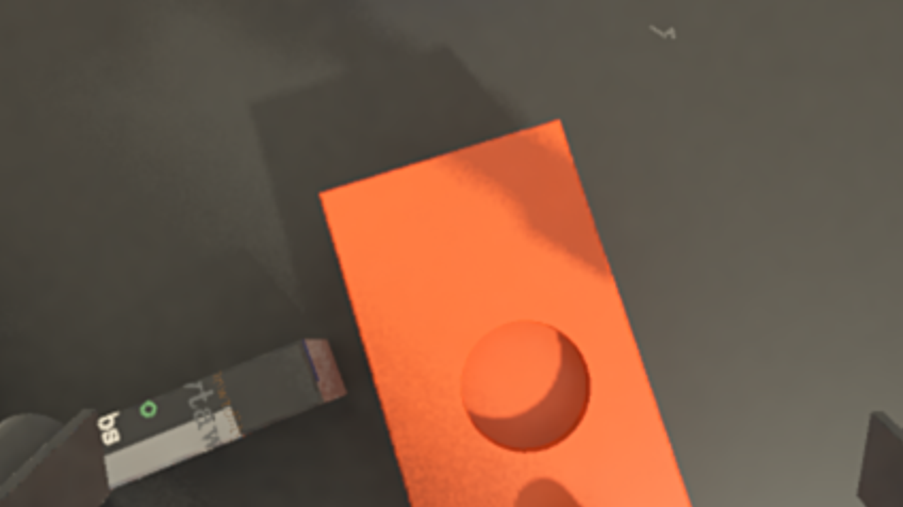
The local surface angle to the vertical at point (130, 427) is 90 deg.
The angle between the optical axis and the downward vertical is 7 deg.
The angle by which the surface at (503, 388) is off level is 0 deg.
